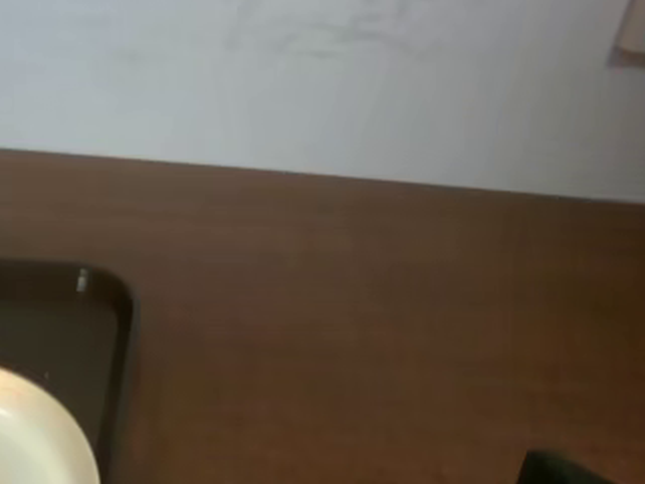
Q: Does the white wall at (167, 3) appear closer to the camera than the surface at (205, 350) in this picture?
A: No.
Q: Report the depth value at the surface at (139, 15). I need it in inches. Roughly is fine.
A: 21 in.
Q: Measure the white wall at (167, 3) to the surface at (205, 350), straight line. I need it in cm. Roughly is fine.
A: 31 cm.
